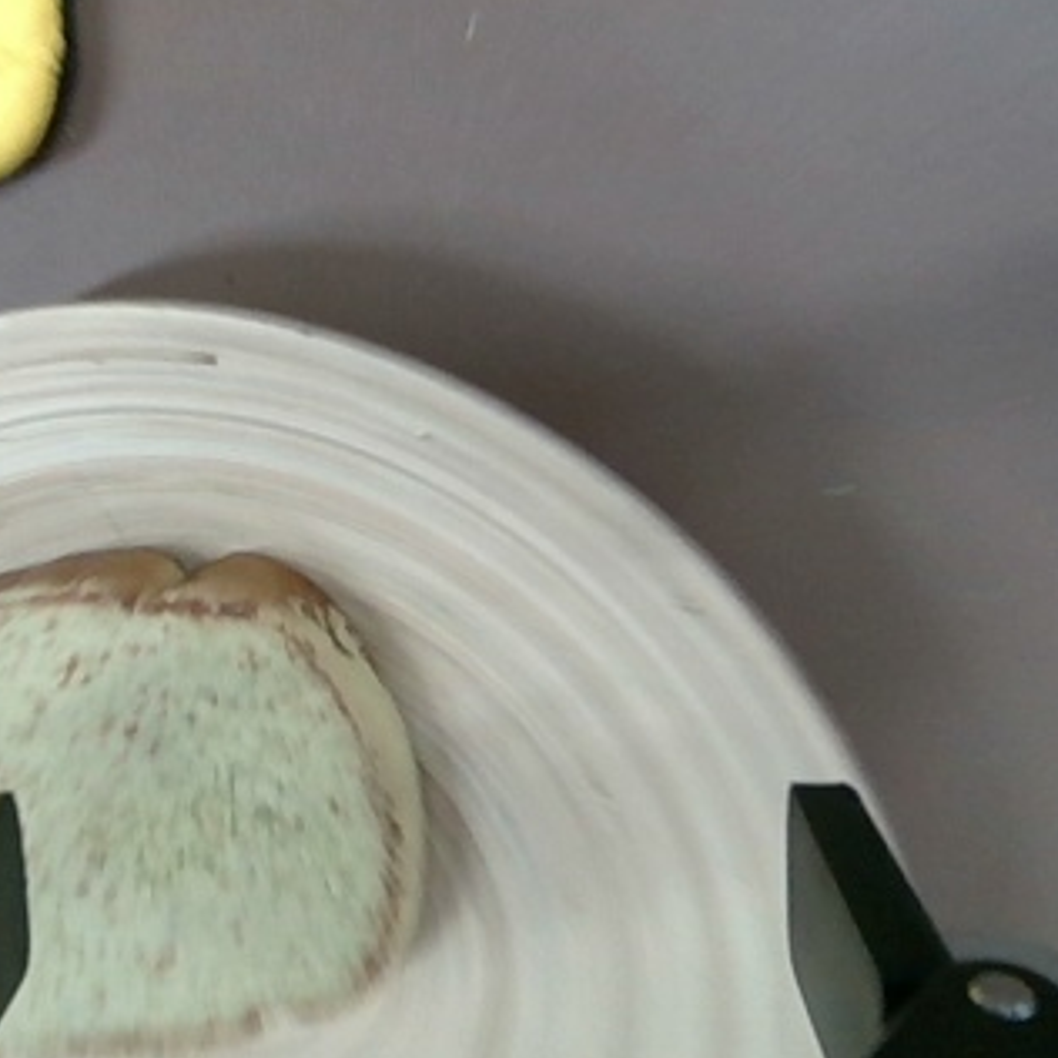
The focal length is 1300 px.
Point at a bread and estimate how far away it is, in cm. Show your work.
Pixel: (85, 788)
Edge pixels: (33, 567), (108, 1054)
Size in the image = √((108 − 33)² + (1054 − 567)²) = 493 px
True size ≈ 10.6 cm
Distance = focal length × true size ÷ size in the image = 1300 × 10.6 ÷ 493 = 28.0 cm
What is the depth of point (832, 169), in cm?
24.9
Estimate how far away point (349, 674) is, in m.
0.254
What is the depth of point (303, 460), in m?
0.248
